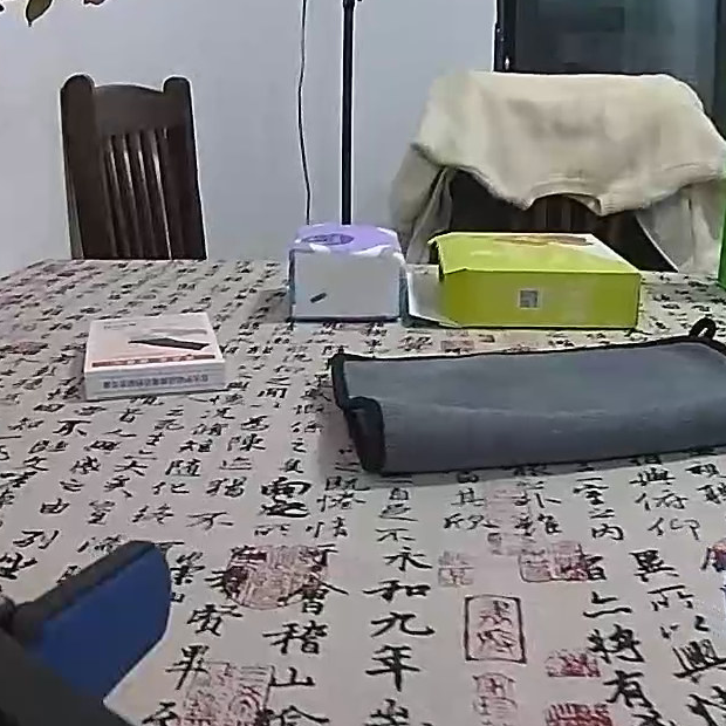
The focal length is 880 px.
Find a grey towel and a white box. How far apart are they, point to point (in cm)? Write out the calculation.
Grey towel: at (686, 390), depth ~ 53.2 cm
White box: at (341, 268), depth ~ 74.6 cm
Gap in the image plane ~ 25.8 cm
Depth gap = 74.6 - 53.2 = 21.4 cm
Total distance = sqrt(gap in the image plane**2 + depth gap**2) = sqrt(25.8**2 + 21.4**2) = 33.5 cm
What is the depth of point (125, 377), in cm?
55.4
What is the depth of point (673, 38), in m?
2.325
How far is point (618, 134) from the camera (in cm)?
167.5
